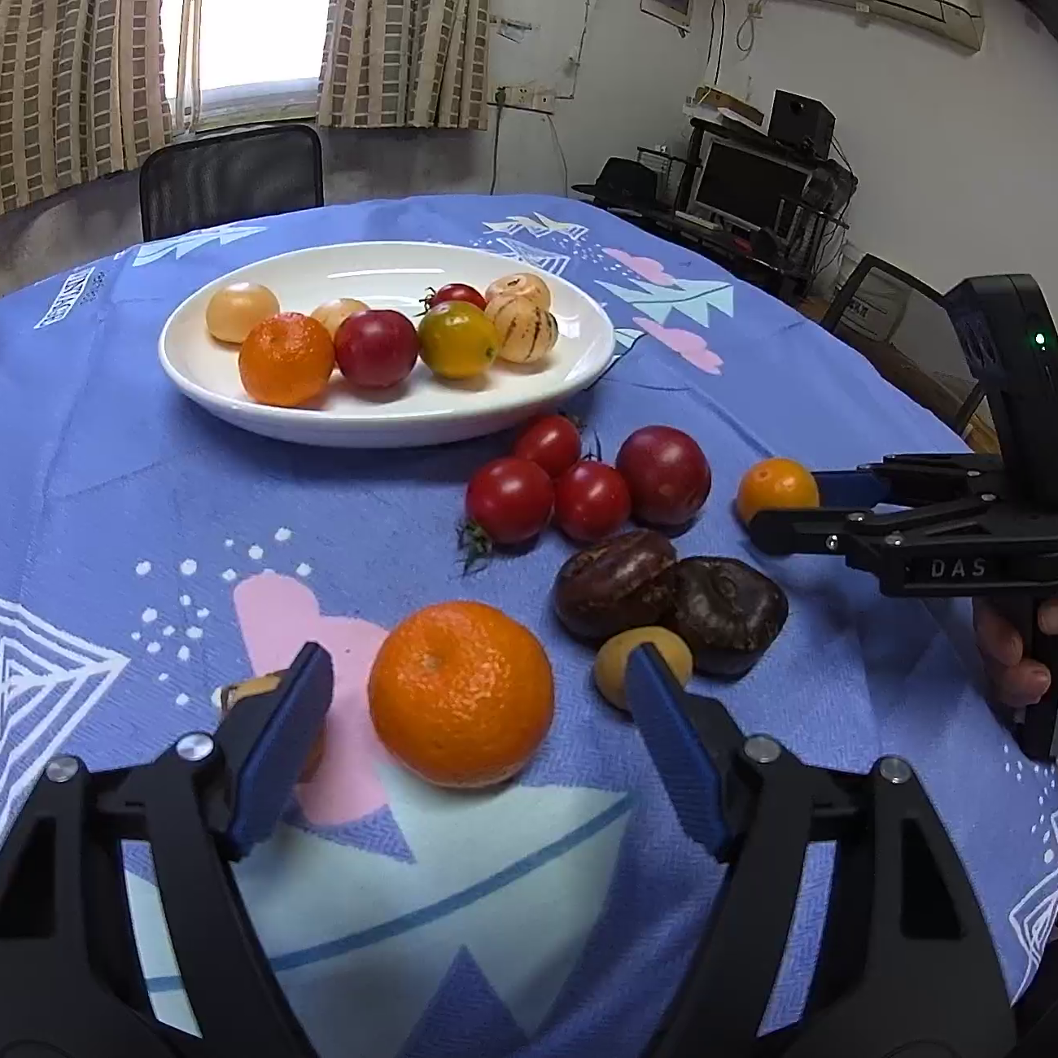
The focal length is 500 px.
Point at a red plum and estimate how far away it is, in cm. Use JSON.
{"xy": [663, 474], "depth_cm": 17.5}
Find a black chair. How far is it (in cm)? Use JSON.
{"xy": [232, 176], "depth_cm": 79.8}
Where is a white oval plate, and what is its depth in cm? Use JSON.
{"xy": [389, 424], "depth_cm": 16.9}
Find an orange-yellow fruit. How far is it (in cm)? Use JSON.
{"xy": [777, 489], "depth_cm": 17.8}
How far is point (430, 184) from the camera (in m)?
1.223
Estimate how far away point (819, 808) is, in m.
0.058
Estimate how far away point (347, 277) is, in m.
0.321
